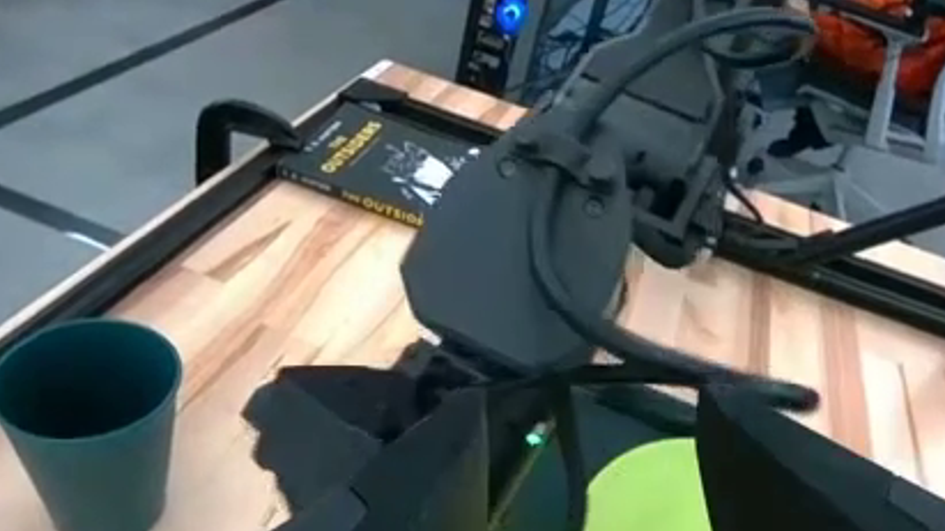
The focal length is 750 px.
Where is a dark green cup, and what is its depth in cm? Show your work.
Location: (83, 385)
Edges: (53, 326), (158, 515)
Size in pixels = sqrt((158 - 53)^2 + (515 - 326)^2) = 216 px
Actual size ≈ 11.6 cm
Depth = focal length * actual size / size in pixels = 750 * 11.6 / 216 = 40.3 cm
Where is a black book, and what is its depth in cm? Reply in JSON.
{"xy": [373, 159], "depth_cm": 74.0}
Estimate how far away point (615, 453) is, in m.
0.537
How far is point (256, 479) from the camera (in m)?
0.453
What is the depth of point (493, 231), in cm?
22.0
